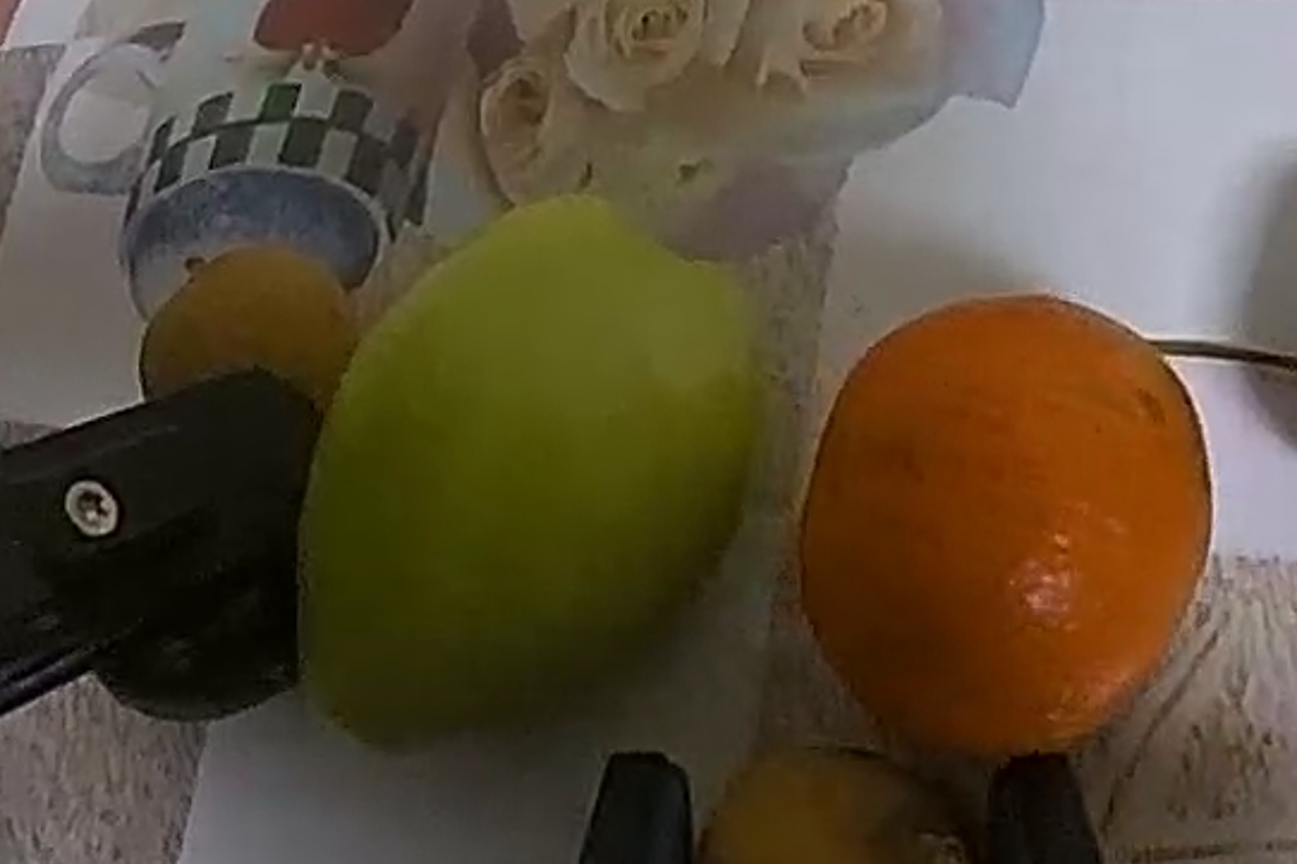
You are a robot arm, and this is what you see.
Considering only horizontal position, should the orange near (x=1003, y=518) be moved right or left to be centred in the frame?
1: left
2: right

1: left

Relative to the green fruit near (x=530, y=465), is the orange near (x=1003, y=518) on the left or the right in the image?
1: left
2: right

2: right

In the robot's view, is the green fruit near (x=530, y=465) wider than 6 cm?
1: Yes
2: No

2: No

